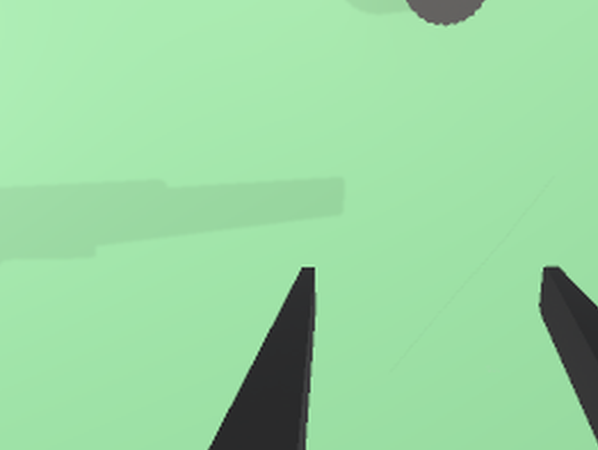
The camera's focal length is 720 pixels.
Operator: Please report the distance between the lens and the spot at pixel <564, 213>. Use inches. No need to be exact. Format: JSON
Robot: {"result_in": 8}
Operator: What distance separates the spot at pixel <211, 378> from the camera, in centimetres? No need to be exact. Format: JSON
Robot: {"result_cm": 23}
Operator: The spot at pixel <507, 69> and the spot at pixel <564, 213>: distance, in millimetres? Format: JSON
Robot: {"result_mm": 48}
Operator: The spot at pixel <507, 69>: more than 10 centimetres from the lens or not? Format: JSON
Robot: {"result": true}
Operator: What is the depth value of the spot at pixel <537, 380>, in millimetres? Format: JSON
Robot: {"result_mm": 230}
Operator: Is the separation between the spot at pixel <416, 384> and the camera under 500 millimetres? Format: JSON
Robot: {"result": true}
